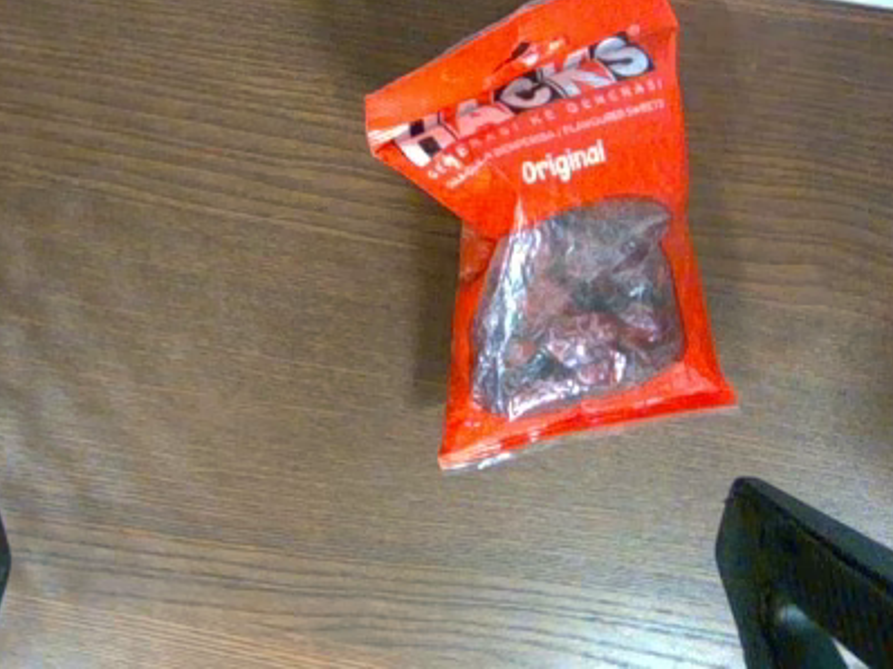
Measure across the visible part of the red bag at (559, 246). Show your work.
Real size: about 14.3 cm
Opposite edges: (508, 19), (600, 427)
Apparent size = sqrt((600 - 508)^2 + (427 - 19)^2) = 418 px
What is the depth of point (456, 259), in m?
0.282
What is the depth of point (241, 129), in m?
0.283
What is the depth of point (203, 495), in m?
0.302
